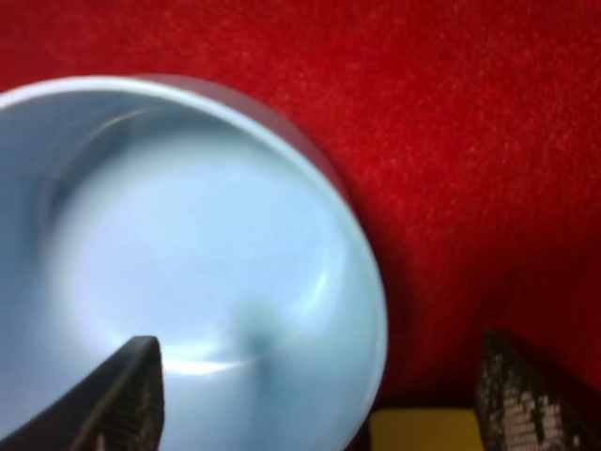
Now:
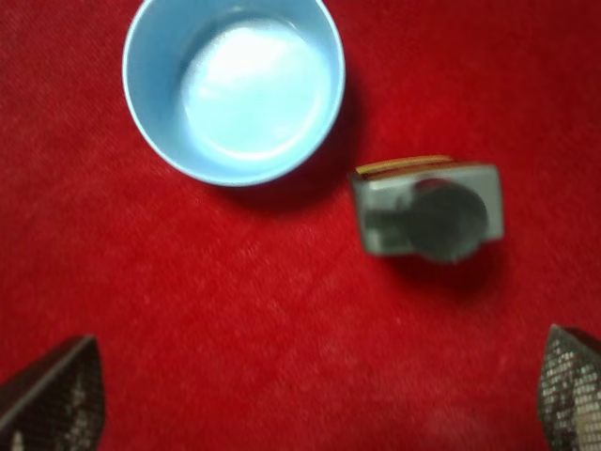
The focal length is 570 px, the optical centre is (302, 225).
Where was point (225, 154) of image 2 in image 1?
hidden
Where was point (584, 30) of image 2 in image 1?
out of view
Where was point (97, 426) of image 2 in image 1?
on the gripper
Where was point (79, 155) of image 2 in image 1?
out of view
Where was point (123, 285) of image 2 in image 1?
out of view
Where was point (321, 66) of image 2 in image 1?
[336, 240]
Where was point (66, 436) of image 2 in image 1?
on the gripper
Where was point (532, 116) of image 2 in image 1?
out of view
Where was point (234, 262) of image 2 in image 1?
out of view
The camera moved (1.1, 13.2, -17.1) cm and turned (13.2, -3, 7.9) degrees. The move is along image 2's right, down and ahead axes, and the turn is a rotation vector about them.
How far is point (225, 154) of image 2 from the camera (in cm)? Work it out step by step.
Match in image 1: hidden, so can't triangulate
Estimated depth: about 34.3 cm
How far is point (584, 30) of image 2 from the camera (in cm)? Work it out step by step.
Match in image 1: out of view, so can't triangulate
Estimated depth: about 32.7 cm
